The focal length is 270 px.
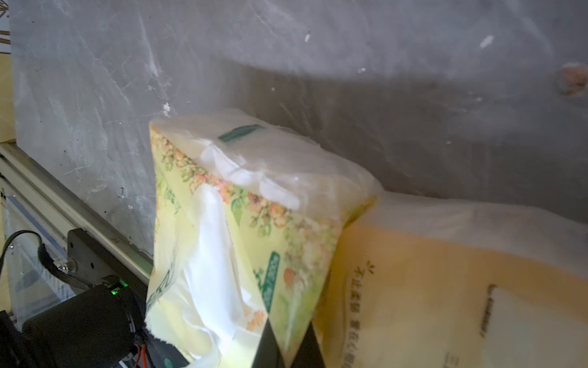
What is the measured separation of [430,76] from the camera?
0.109m

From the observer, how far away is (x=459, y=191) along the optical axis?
0.368ft

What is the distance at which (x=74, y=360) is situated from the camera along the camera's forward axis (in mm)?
189

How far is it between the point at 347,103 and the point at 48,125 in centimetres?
32.1

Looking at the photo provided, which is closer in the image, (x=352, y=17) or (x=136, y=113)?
(x=352, y=17)

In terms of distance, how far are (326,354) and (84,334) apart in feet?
0.667

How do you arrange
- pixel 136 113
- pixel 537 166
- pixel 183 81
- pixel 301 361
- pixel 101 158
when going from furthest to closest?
1. pixel 101 158
2. pixel 136 113
3. pixel 183 81
4. pixel 537 166
5. pixel 301 361

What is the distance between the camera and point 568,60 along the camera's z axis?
0.091 m

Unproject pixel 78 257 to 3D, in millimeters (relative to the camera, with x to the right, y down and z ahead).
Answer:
(-215, 68, 263)

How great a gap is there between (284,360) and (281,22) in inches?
5.26

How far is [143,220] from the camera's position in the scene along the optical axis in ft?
0.718

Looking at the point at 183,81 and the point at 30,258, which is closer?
the point at 183,81

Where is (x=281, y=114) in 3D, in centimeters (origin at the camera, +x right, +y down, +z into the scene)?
(-0.7, -3.5, 14.3)

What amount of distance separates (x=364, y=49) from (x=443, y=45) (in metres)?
0.030

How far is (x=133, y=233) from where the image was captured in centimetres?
22.9

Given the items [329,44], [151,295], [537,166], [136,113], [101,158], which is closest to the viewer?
[537,166]

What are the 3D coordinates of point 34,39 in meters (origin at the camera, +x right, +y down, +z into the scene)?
(-0.265, -0.138, 0.257)

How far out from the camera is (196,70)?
165mm

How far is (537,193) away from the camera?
101mm

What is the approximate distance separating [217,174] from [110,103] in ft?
0.594

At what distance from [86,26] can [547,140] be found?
307 millimetres

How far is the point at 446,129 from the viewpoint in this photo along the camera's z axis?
4.34 inches

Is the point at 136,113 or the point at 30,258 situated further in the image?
the point at 30,258
